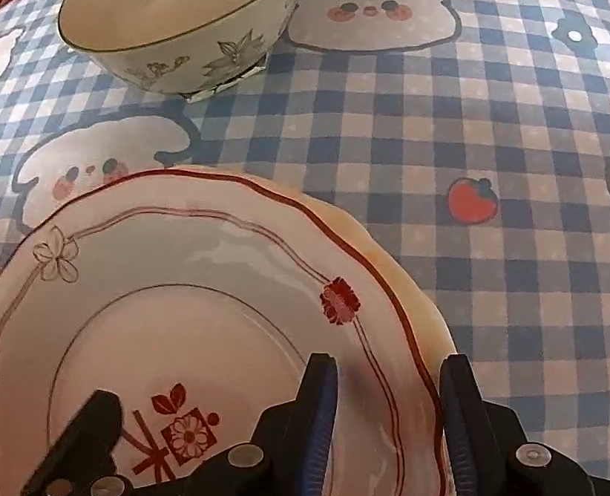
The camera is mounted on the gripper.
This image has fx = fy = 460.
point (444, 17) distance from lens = 9.4 inches
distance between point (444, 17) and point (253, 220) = 7.5 inches
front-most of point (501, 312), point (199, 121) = Point (501, 312)
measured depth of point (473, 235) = 7.3 inches
